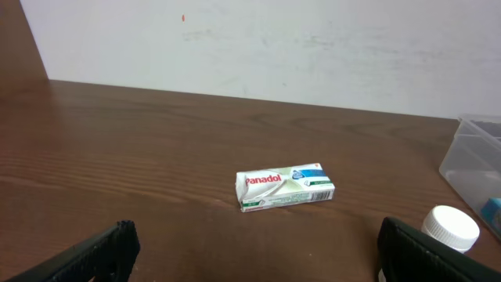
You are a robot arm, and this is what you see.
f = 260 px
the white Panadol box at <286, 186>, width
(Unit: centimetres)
4.9 centimetres

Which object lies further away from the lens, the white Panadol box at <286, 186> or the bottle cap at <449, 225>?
the white Panadol box

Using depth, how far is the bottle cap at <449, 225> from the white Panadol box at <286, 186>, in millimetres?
173 millimetres

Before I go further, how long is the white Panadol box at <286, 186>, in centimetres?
12.2 centimetres

